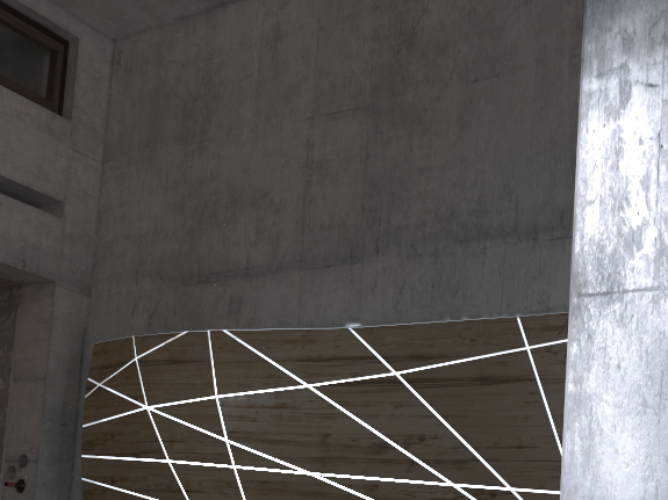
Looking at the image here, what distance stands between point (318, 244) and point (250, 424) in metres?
1.17

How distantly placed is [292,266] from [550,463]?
6.85 feet

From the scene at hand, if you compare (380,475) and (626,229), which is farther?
(380,475)

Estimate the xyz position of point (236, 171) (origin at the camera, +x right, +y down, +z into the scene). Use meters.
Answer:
(-0.63, -0.50, 6.80)

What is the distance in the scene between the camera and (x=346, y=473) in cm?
561

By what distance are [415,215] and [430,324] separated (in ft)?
2.20

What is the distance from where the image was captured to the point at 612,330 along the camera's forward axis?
5.26ft

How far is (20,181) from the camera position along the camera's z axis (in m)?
6.87

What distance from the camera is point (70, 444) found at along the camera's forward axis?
6.89 meters

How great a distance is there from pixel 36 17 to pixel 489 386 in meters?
4.10

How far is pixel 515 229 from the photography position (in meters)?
5.60

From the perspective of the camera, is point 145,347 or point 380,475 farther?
point 145,347

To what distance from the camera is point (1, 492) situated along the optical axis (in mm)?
6750

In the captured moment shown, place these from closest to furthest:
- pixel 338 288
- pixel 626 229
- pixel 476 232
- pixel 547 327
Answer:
pixel 626 229, pixel 547 327, pixel 476 232, pixel 338 288

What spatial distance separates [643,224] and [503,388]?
3791 millimetres

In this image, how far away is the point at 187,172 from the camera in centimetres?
704

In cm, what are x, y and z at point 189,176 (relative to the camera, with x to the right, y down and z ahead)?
(-97, -48, 702)

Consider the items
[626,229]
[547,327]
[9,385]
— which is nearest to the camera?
[626,229]

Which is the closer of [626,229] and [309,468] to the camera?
[626,229]

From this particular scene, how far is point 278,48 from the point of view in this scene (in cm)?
689

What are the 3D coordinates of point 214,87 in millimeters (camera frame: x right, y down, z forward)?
(-801, -1057, 7111)

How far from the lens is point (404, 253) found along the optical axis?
5.92m

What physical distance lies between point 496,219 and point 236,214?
182 cm
